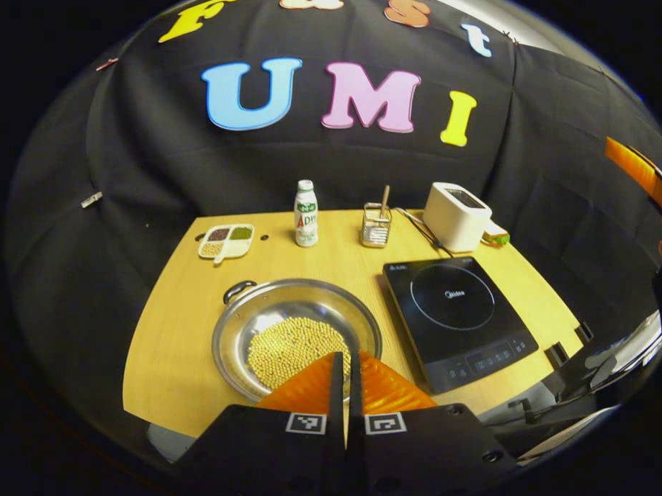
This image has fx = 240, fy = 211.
> The point at 443,391 nearer to the lens than the point at 434,245? Return JSON.
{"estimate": true}
> Along the viewing direction, how far away is the point at 344,243, in cm? Return JSON.
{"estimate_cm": 67.1}
> Depth reading at the point at 209,379, in cm? Return JSON.
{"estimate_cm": 31.0}
> What distance is the point at 416,283 from the camera at, in cm? Return JSON.
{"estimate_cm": 45.7}
> Need to know the nearer one: the point at 283,336 or the point at 449,278. Return JSON.
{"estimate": "point at 283,336"}
> what's the real distance the point at 434,245 to the point at 416,283
(Unit: cm) Return JSON.
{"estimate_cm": 26.4}
> Length of the straight line joining the point at 209,379 and the point at 449,278, in cm? Return JSON.
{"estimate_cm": 54.4}
